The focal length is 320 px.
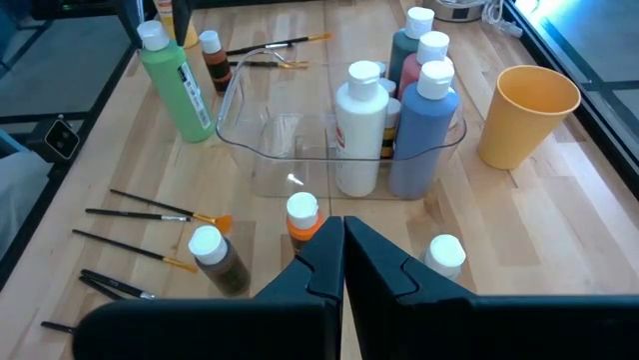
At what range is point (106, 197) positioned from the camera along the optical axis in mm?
417

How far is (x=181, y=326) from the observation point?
0.033m

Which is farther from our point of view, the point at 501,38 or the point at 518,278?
the point at 501,38

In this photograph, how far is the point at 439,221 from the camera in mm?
372

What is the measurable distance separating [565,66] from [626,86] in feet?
5.248

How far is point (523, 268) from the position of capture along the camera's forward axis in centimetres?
33.4

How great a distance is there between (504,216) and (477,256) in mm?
65

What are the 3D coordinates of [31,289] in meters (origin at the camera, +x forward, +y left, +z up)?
(0.347, 0.313, -0.121)

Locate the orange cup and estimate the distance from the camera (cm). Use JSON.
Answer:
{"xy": [527, 113], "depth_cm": 32.5}

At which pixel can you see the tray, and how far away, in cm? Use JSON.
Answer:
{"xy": [250, 150], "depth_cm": 33.9}

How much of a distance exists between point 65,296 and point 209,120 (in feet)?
0.874

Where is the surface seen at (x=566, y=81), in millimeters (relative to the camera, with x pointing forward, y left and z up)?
(345, -269, 105)

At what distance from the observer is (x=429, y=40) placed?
29.7 cm

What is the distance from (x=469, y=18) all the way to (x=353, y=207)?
1.565ft

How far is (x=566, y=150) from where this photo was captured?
42.3cm

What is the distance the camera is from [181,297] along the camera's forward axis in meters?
0.336

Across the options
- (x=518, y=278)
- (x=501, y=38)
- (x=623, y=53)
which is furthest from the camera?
(x=623, y=53)

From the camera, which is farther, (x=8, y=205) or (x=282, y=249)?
(x=8, y=205)

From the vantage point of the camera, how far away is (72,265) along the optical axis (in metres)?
0.362
